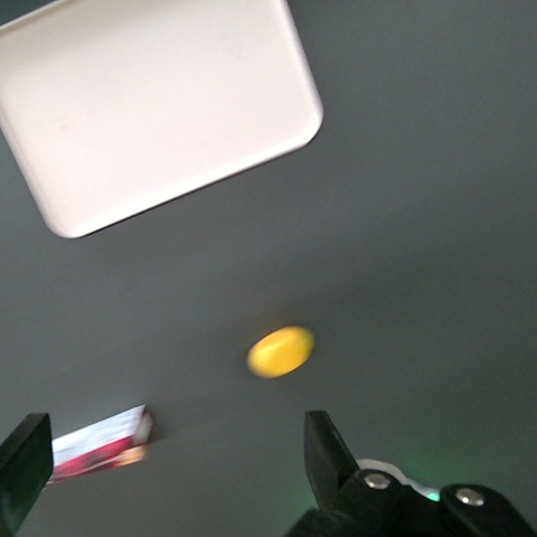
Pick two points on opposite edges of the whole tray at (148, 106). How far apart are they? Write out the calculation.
True span ≈ 39.2 cm
Edges: (8, 143), (295, 26)
Span in the image = √((295 - 8)² + (143 - 26)²) = 310 px
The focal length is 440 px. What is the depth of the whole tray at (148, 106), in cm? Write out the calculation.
Distance from the camera = focal length · true span / span in the image = 440 · 39.2 / 310 = 55.6 cm
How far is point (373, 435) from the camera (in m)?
0.659
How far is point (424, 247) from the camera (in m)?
0.592
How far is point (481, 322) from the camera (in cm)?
61.6
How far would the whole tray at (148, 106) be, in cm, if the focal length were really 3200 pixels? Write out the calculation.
Distance from the camera = focal length · true span / span in the image = 3200 · 39.2 / 310 = 404.6 cm
